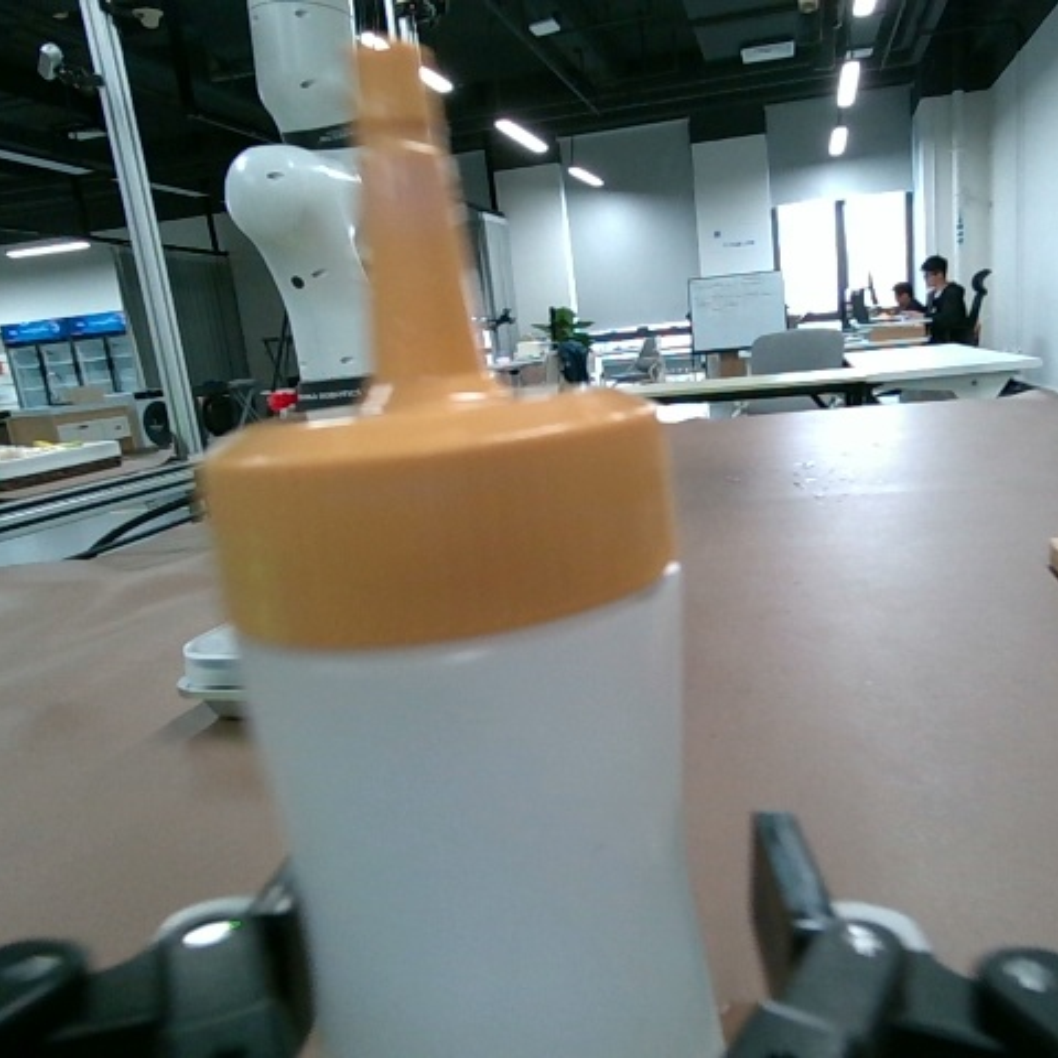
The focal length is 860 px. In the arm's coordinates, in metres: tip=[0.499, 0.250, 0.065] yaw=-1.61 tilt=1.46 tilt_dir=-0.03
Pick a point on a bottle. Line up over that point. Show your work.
Bottle: at (474, 818)
Spot straight below the gripper: below the image
Gap right in the image ≈ 0.001 m
Gap up in the image ≈ -0.070 m (measured in the arm's xy plane; from this camera angle, the point appears above the landing spot)
Image right, in the arm's axes = (cos(yaw), sin(yaw)) = (cos(-1.61), sin(-1.61)) = (-0.039, -0.999)
Image up, in the arm's axes = (-sin(yaw), cos(yaw)) = (0.999, -0.039)
Move = gap right × image right + gap up × image up = 0.001 × (-0.039, -0.999) + (-0.070) × (0.999, -0.039) = (-0.070, 0.002) m
New position = tip + move = (0.499, 0.250) + (-0.070, 0.002) = (0.429, 0.252) m
Distance to move = √((-0.070)² + 0.002²) = 0.070 m
Lined up before the move (within 0.02 m)? 0.070 ≥ 0.02, so no
